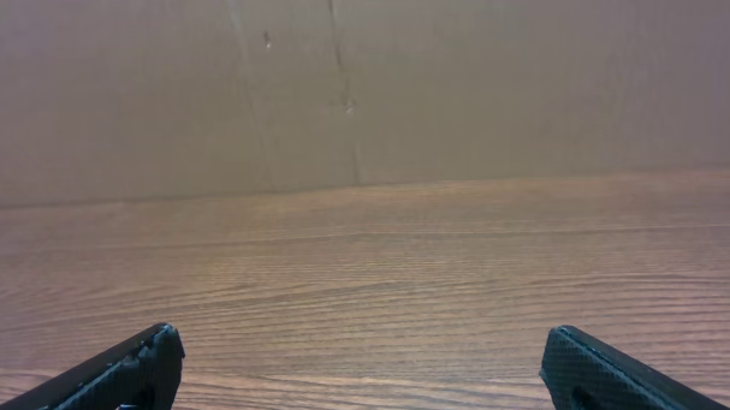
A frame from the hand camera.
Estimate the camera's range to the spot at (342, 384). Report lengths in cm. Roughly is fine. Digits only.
31
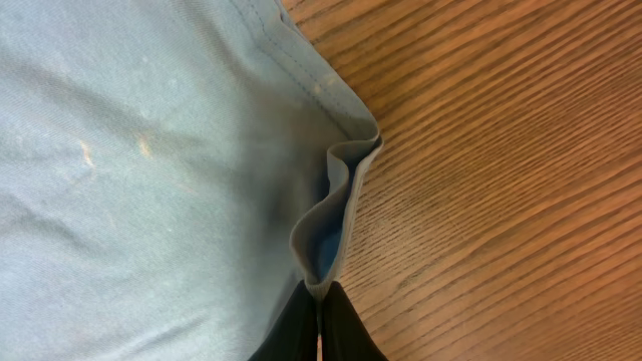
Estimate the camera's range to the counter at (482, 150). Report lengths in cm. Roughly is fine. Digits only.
16
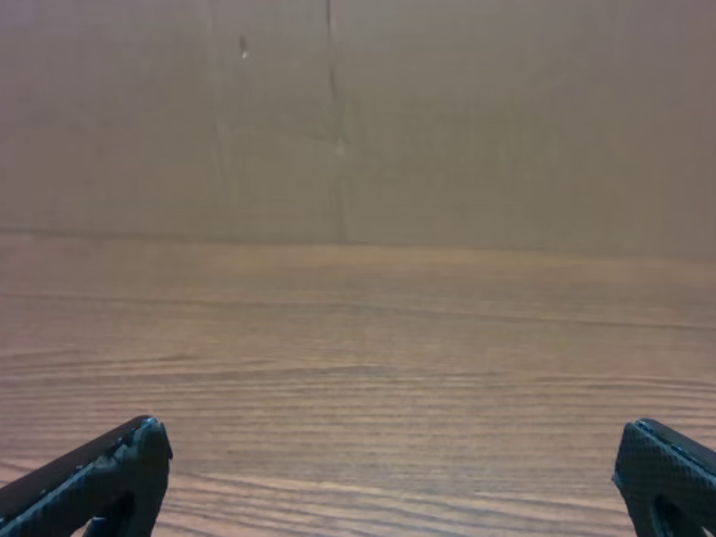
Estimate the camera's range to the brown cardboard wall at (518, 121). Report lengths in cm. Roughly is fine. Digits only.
55
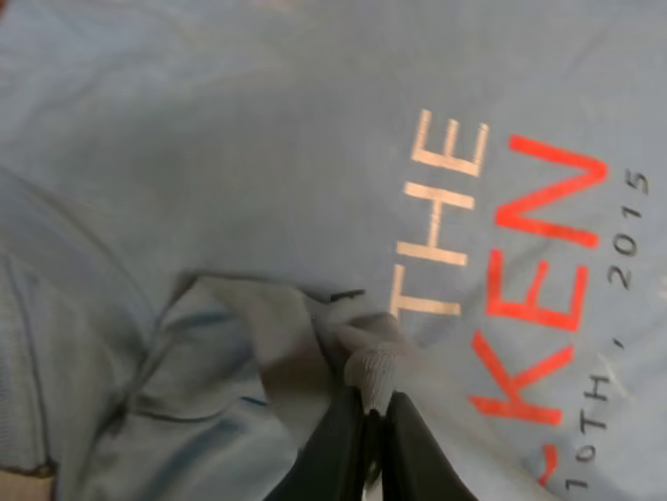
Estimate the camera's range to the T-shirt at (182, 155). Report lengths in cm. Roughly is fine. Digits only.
17
